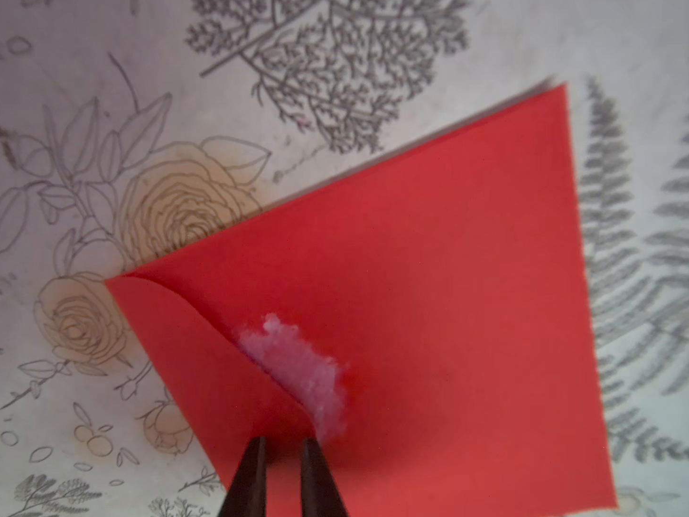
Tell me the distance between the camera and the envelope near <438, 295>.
approximately 0.081 m
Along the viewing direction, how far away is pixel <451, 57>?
approximately 0.067 m
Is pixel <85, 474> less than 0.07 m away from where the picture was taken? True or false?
false
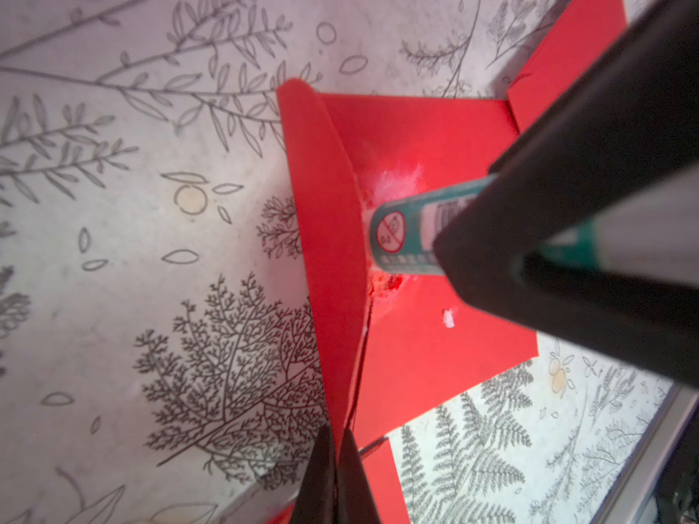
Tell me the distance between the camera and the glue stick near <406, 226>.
approximately 0.073 m
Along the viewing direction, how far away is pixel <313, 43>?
approximately 0.088 m
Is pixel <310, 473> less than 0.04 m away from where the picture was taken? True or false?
false
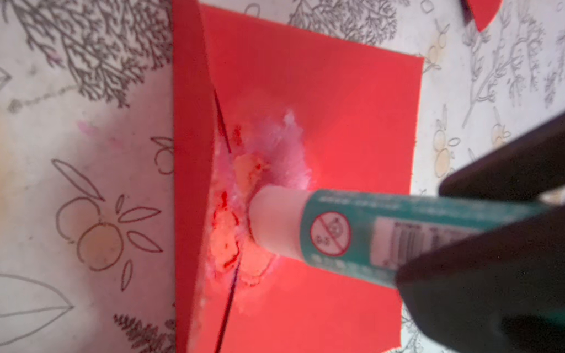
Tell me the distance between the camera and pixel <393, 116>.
approximately 0.150 m
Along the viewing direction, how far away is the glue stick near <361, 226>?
approximately 0.081 m
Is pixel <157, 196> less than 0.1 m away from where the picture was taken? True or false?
true
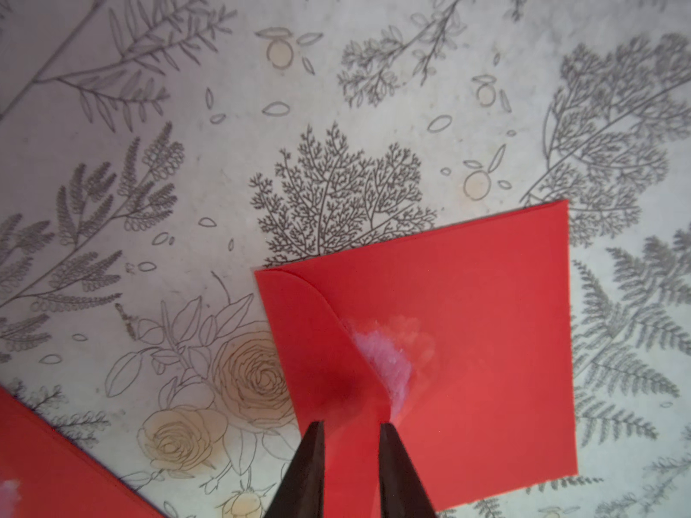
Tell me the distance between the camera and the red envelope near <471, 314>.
approximately 0.103 m
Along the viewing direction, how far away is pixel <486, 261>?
approximately 0.100 m
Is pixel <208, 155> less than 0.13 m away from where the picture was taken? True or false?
true
